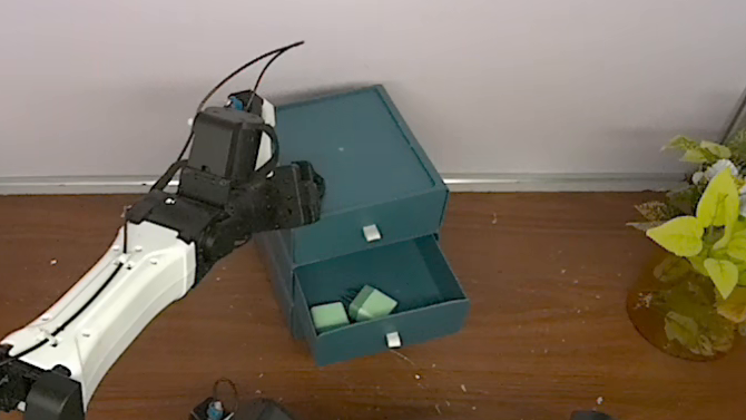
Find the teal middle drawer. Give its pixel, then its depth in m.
(432, 310), 0.901 m
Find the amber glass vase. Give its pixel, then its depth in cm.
(708, 286), 79.9 cm
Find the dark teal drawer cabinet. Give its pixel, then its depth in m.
(372, 266), 0.918 m
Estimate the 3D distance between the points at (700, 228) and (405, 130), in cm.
34.3
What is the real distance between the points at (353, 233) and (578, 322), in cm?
36.3
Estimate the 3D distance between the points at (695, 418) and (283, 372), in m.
0.50
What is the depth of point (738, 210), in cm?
85.5
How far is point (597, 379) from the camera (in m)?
1.02
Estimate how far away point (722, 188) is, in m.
0.84
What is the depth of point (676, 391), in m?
1.03
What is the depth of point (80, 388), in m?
0.52
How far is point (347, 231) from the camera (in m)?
0.93
